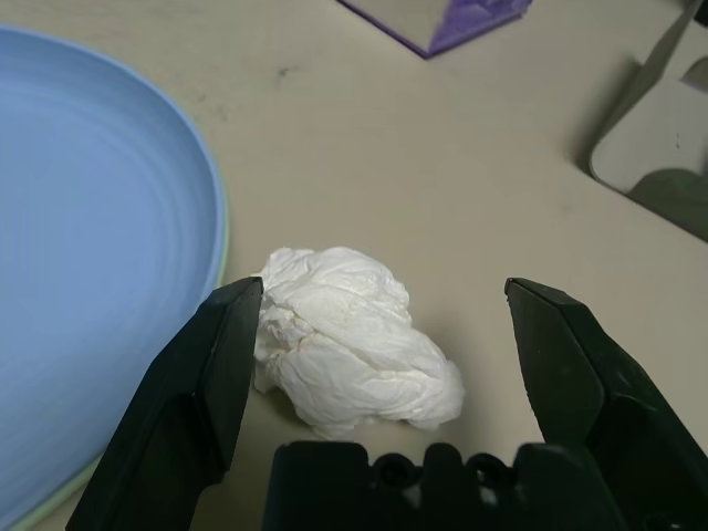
Checking the spot at pixel x=382, y=471 against the crumpled white tissue wad seen at x=354, y=339, the farther from the camera turns out to be the crumpled white tissue wad seen at x=354, y=339.
The z-distance from the camera to the spot at pixel x=547, y=30 is 31 cm.
The distance between the lens and the spot at pixel x=465, y=485 is 6 cm.
